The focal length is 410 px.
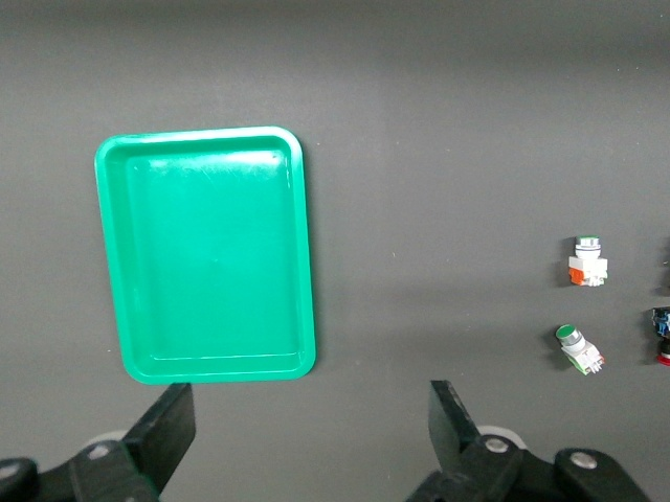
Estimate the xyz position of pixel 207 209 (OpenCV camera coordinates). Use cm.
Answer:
(-17.5, -6.1, 54.3)

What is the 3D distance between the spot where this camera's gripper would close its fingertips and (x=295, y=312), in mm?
399

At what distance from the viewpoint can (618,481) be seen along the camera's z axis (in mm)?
90

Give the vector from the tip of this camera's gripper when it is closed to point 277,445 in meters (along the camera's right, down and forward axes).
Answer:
(-0.079, 0.218, 0.432)

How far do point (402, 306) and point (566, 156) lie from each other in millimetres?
291

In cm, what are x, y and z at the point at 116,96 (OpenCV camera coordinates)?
(-28.8, -20.7, 52.4)

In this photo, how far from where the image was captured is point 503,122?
1.700 ft

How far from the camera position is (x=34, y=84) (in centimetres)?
52.3

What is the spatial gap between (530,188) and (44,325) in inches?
27.54

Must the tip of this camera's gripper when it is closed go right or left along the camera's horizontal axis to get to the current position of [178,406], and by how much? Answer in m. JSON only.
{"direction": "left", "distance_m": 0.044}

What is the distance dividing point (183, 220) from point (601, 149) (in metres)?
0.557

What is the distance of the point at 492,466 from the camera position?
0.097 metres

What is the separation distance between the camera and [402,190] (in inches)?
21.04

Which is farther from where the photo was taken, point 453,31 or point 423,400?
point 423,400

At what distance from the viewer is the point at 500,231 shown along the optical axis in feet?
1.771

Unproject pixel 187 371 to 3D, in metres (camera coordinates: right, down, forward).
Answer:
(-0.207, 0.160, 0.557)

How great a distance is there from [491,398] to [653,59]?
1.602 feet

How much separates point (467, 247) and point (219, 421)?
0.434m

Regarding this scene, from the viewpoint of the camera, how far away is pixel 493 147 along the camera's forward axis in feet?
1.717

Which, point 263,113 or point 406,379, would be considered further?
point 406,379

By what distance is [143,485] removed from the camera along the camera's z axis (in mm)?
86

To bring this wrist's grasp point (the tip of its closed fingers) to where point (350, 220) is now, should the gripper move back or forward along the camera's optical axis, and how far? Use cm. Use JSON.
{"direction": "forward", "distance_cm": 37.8}

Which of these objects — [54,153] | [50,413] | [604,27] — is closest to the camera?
[604,27]

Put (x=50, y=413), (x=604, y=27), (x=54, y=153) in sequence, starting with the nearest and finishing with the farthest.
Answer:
(x=604, y=27) → (x=54, y=153) → (x=50, y=413)

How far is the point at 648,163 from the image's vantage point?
521 millimetres

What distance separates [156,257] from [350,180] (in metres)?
0.285

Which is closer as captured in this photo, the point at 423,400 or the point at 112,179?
the point at 112,179
